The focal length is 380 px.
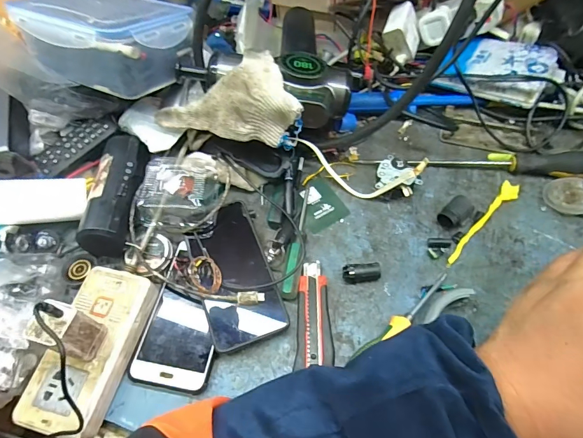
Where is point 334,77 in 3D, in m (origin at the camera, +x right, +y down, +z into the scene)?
(0.050, -0.164, 0.440)

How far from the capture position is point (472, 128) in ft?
1.708

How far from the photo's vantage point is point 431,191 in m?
0.473

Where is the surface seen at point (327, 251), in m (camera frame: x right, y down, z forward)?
(0.041, 0.038, 0.434)

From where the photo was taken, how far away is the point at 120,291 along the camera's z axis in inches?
14.70

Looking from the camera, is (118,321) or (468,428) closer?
(468,428)

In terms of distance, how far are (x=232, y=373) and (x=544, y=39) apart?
578 mm

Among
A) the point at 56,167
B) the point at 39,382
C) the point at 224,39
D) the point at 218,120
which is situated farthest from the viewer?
the point at 224,39

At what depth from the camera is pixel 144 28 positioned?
0.399 meters

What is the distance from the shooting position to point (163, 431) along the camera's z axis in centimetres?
26.4

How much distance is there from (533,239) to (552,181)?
3.23 inches

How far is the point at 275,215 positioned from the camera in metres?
0.445

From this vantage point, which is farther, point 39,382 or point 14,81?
point 14,81

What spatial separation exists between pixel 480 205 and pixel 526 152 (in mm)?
104

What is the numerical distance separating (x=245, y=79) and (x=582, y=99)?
1.426ft

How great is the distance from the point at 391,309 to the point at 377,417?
0.178 m

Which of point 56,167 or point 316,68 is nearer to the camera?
point 316,68

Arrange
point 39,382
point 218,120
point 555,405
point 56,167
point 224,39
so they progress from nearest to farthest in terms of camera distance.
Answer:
point 555,405 → point 39,382 → point 218,120 → point 56,167 → point 224,39

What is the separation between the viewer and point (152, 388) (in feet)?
1.173

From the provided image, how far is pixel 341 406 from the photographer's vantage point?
246mm

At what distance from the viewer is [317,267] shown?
0.414 m

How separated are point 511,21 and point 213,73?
42.0 centimetres

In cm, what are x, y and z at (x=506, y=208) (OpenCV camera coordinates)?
(25.6, -1.3, 45.1)
